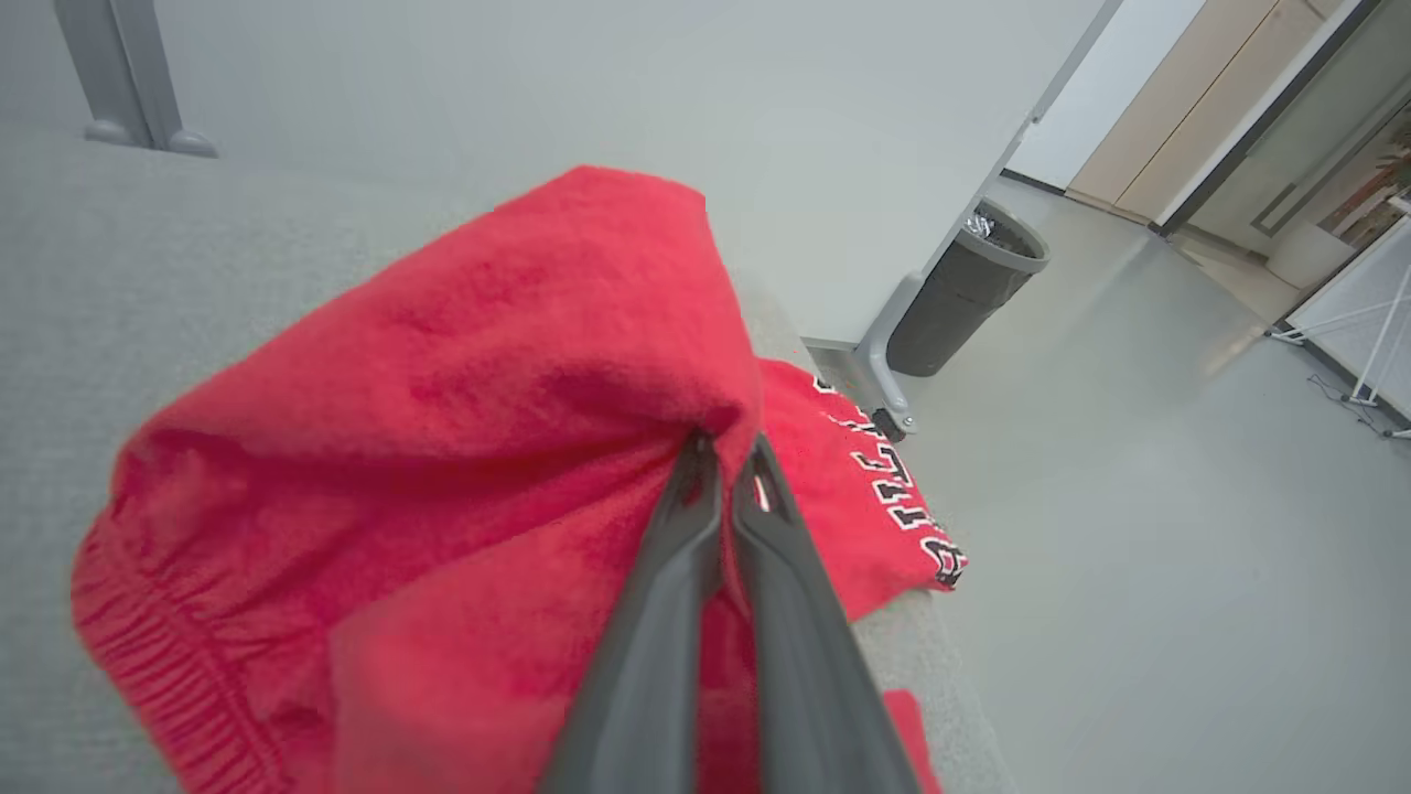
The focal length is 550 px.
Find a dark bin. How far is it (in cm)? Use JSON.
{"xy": [987, 266], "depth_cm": 93.3}
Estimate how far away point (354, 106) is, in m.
0.54
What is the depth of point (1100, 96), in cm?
250.8
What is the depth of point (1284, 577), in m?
1.14
